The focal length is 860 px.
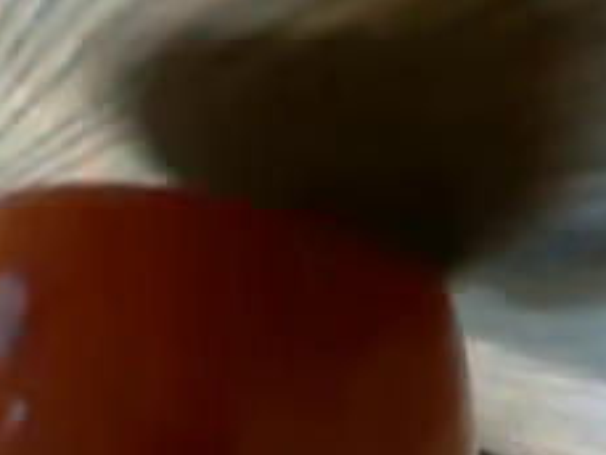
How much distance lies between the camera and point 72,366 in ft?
0.230

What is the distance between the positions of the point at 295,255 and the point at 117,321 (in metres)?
0.017

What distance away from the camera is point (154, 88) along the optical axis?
85 mm

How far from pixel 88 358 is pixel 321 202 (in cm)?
3.3

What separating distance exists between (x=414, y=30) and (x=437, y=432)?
0.040m

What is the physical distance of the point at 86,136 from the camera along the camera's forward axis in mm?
110

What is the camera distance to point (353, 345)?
7.7 centimetres

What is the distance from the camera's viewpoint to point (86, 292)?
2.83 inches

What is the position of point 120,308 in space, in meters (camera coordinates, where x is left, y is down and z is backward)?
(0.015, 0.007, -0.071)

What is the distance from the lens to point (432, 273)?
0.091 m

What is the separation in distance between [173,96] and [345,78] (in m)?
0.024

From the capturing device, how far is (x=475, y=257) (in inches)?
3.48

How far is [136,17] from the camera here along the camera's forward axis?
0.238 feet

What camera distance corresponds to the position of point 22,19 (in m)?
0.084

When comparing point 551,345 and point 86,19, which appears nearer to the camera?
point 86,19

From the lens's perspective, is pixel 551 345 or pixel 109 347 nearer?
pixel 109 347

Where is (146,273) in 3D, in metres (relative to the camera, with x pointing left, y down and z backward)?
(0.013, 0.004, -0.073)

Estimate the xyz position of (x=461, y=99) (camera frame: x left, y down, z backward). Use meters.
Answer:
(-0.011, -0.009, -0.062)

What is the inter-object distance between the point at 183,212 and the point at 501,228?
0.092 ft

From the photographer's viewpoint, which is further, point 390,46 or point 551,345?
point 551,345

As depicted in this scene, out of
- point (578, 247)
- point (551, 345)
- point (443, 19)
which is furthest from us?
point (551, 345)

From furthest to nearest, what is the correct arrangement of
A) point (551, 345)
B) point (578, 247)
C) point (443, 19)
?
1. point (551, 345)
2. point (578, 247)
3. point (443, 19)
